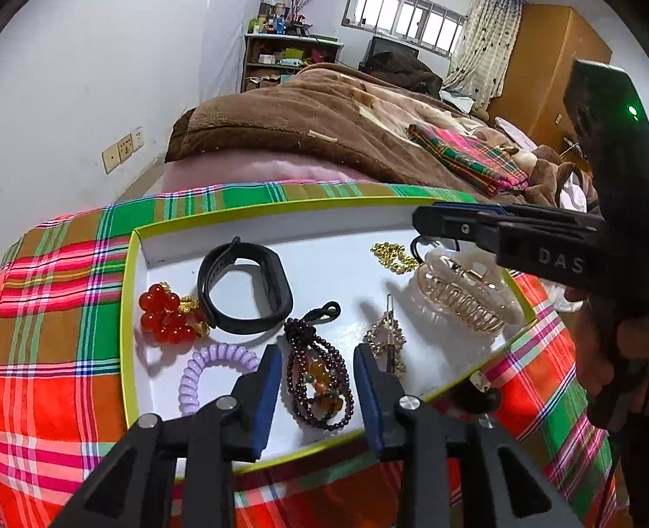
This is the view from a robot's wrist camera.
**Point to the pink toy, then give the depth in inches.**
I don't see a pink toy.

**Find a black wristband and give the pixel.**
[244, 288]

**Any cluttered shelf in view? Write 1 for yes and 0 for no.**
1

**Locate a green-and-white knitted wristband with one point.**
I can't find the green-and-white knitted wristband in this picture.

